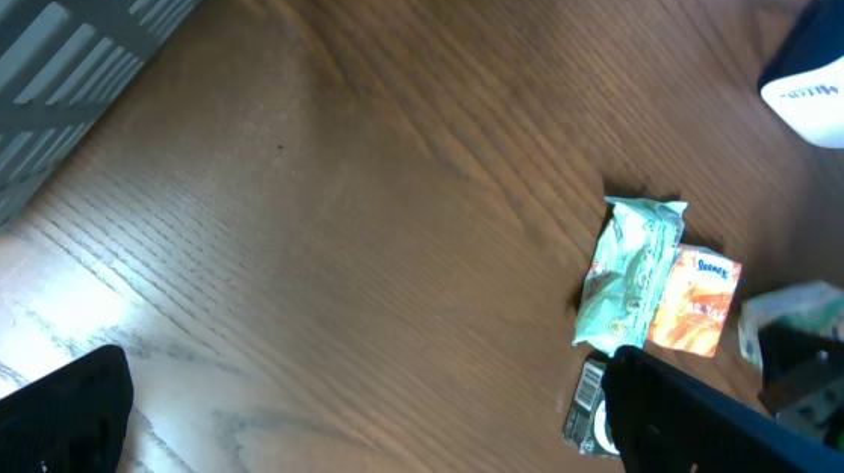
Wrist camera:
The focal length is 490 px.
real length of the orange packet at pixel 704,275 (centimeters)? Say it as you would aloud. Eight centimetres.
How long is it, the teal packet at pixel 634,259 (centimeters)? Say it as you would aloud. Eleven centimetres.
